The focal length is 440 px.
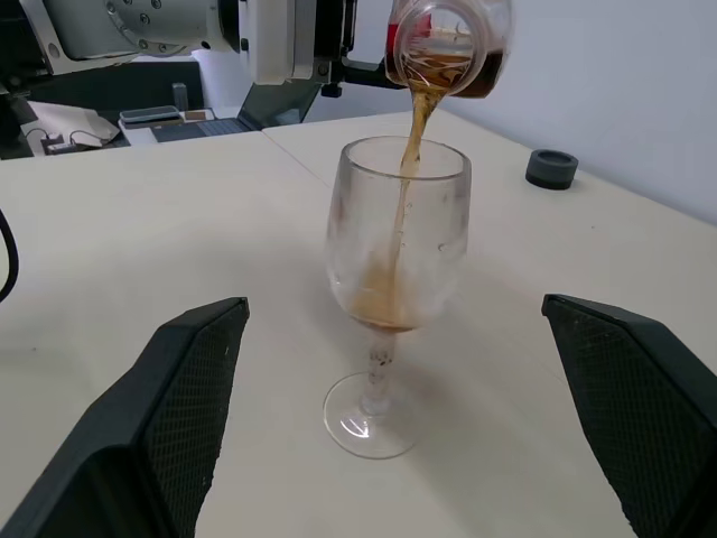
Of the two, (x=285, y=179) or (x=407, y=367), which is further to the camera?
(x=285, y=179)

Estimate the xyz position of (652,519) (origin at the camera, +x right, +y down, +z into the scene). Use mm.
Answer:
(46, 38, 67)

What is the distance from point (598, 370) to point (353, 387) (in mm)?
233

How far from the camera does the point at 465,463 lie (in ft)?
0.848

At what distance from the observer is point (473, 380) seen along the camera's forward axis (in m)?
0.312

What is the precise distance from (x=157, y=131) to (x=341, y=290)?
112.0cm

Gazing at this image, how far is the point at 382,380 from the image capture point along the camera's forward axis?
0.269 m

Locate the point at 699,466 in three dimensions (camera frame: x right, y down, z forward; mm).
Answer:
(47, 27, 59)

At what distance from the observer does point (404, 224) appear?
0.625ft

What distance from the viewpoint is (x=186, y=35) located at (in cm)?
25.6

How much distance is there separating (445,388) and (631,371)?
0.242 metres

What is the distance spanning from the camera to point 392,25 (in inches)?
7.71

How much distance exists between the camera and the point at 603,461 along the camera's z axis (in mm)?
79

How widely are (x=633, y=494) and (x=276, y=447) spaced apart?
0.725ft

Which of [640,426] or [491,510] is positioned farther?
[491,510]

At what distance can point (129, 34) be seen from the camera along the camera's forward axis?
0.256 metres

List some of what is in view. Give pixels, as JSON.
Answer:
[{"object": "wine glass", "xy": [392, 285]}, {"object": "drink", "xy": [406, 168]}]

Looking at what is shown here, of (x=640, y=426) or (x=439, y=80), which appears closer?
(x=640, y=426)
